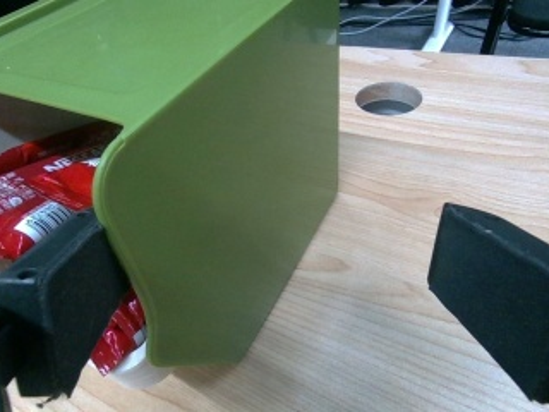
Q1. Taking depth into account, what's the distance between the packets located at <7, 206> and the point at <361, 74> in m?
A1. approx. 0.298 meters

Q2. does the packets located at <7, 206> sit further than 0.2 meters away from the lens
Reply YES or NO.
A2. NO

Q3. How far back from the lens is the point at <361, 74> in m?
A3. approx. 0.340 meters

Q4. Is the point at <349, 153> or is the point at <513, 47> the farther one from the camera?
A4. the point at <513, 47>

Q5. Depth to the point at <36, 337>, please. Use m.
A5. approx. 0.058 meters

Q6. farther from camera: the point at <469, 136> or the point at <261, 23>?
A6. the point at <469, 136>

